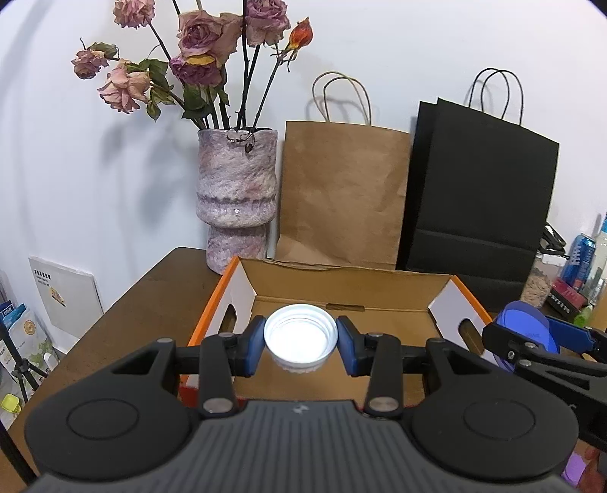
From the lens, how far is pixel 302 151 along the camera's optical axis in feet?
1.444

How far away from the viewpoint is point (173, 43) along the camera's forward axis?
1.310 ft

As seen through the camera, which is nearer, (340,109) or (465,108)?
(465,108)

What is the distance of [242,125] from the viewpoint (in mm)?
360

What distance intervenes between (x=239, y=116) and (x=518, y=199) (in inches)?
17.60

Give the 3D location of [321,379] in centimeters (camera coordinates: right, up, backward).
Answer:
(2.1, -13.9, -28.8)

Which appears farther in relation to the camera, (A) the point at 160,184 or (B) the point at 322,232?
(A) the point at 160,184

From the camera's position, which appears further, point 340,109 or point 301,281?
point 340,109

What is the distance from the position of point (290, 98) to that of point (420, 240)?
1.055 feet

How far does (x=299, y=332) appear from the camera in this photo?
0.138 meters

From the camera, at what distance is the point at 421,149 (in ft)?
1.274

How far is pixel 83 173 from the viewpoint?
1.780ft

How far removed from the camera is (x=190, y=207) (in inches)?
21.61

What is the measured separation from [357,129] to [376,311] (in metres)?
0.281

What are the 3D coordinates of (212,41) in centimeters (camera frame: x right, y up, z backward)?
(-10.0, 23.5, -23.9)

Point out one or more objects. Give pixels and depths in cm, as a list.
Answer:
- cardboard box [383, 288]: 40.2 cm
- white jar [301, 338]: 13.5 cm

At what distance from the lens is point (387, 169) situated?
0.414 m

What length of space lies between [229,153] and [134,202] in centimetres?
34.2
